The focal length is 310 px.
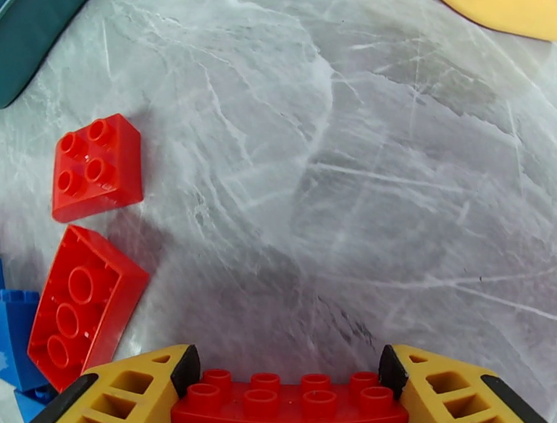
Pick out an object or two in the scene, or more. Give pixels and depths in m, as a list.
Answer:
- table (366, 170): 0.109 m
- long red brick (287, 403): 0.071 m

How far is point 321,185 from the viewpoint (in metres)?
0.109

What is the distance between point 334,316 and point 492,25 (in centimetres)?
17.7

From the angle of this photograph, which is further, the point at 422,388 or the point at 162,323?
the point at 162,323

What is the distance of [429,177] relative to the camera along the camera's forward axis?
0.351ft

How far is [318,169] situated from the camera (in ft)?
0.362

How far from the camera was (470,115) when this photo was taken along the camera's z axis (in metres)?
0.111

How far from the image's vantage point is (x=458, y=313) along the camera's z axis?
0.096 metres

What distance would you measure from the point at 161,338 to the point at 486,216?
13.7cm

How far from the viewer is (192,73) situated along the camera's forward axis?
0.123 m

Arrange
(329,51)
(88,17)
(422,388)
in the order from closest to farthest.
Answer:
(422,388) → (329,51) → (88,17)

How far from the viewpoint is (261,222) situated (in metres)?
0.108

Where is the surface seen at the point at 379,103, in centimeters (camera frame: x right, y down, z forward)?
(4.1, -4.4, 11.4)

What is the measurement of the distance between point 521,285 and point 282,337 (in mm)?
103

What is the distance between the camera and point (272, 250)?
106 millimetres

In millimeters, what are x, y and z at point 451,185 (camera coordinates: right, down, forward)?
(68, -10, 106)

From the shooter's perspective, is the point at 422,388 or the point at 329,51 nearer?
the point at 422,388

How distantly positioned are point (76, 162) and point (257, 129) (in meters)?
0.074
